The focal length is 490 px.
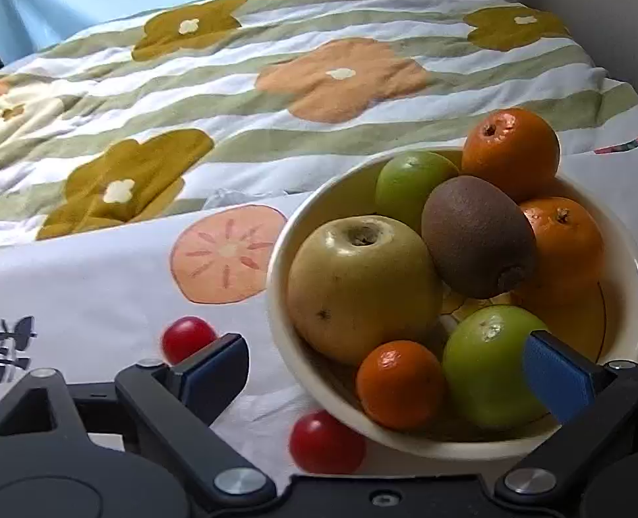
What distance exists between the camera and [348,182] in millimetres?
294

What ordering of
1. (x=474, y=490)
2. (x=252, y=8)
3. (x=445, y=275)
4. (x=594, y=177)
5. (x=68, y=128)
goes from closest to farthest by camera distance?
(x=474, y=490), (x=445, y=275), (x=594, y=177), (x=68, y=128), (x=252, y=8)

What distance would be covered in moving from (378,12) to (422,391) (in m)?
0.97

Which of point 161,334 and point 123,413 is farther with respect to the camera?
point 161,334

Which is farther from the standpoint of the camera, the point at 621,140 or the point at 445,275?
the point at 621,140

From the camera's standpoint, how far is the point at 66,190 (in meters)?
0.71

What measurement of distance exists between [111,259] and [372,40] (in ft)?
2.41

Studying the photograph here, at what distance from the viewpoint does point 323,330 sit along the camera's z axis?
213 mm

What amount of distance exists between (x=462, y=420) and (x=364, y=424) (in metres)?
0.04

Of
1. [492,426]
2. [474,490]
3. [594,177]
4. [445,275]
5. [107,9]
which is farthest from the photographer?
[107,9]

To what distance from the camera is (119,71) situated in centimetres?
95.6

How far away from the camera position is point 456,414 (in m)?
0.20

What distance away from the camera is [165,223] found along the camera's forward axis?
13.40 inches

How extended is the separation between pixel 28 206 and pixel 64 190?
0.249ft

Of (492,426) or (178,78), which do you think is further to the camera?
(178,78)

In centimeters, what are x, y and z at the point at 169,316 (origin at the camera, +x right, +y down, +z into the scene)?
(-9.0, 3.5, 28.5)

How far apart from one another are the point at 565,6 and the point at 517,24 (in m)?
0.31

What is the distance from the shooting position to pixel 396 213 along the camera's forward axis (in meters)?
0.28

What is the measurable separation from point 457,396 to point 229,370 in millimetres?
103

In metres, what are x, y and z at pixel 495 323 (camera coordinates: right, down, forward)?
(0.071, 0.027, 0.190)

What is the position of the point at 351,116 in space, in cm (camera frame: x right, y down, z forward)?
(4.7, -21.4, 72.3)

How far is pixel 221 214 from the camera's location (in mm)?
339

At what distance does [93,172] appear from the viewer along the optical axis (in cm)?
72.1
